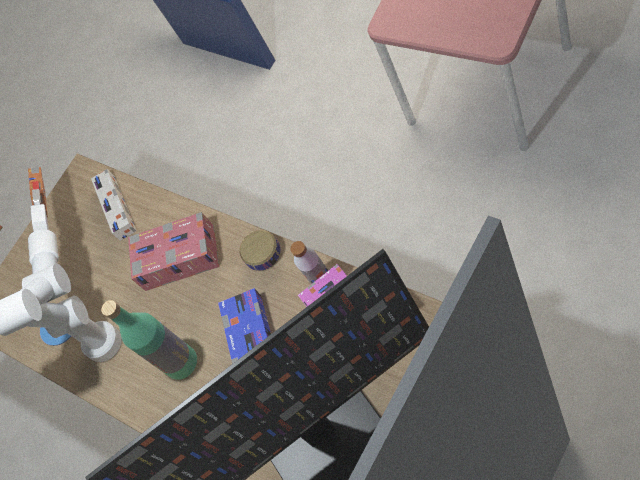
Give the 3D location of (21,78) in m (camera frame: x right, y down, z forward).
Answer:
(-1.184, -0.641, 3.649)

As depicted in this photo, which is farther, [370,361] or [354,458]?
[354,458]

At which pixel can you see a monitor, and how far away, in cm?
[288, 393], 152.4 cm

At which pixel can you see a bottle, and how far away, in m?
[153, 341], 1.773 m

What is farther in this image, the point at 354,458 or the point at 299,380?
the point at 354,458

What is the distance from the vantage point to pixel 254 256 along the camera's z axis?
6.432 feet

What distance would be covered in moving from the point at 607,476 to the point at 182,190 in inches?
64.53

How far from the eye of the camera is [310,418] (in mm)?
1635

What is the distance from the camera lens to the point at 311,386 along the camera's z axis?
5.092ft

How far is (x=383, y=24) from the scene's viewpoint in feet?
8.452

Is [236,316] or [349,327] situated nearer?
[349,327]

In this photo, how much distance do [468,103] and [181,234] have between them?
1272mm

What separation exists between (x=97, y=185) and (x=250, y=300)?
538mm

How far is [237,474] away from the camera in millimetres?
1629

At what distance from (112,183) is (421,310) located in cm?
82.4

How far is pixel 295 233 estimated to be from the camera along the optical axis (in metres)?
2.910

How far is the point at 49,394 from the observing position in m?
2.929

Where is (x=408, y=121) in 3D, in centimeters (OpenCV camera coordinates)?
(28.3, -37.9, 293.8)

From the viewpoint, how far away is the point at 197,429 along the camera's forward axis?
1.441 meters
